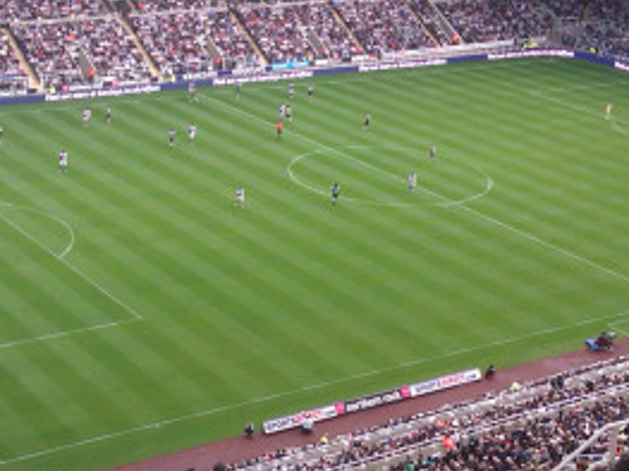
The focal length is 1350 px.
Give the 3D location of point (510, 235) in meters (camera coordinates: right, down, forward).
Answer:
(7.19, 0.00, 49.80)

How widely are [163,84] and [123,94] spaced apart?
2733 mm

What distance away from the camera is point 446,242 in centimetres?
4853

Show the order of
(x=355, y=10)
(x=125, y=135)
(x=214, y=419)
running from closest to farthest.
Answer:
1. (x=214, y=419)
2. (x=125, y=135)
3. (x=355, y=10)

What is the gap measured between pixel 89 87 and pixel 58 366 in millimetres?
30761

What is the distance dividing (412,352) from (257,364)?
4703 millimetres

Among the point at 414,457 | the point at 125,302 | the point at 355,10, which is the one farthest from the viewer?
the point at 355,10

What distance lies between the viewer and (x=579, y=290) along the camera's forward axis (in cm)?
4510

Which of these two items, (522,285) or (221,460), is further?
(522,285)

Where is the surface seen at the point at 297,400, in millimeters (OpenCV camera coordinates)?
(-455, 4452, 36348)

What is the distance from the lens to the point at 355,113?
6520 centimetres

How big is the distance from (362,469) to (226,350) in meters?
10.6

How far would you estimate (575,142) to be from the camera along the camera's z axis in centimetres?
6244

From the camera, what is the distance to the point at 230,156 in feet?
187

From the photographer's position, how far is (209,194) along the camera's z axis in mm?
51675

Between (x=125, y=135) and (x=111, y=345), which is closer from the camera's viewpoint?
(x=111, y=345)

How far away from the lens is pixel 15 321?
39.9 m

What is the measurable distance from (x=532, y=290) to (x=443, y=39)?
3773 centimetres

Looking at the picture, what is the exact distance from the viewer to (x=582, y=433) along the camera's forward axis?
86.5ft

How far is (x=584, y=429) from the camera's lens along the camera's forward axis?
26823 millimetres

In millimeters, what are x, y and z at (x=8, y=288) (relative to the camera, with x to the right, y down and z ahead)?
(-9668, 1661, 42310)

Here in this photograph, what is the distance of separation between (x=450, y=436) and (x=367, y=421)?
222 inches
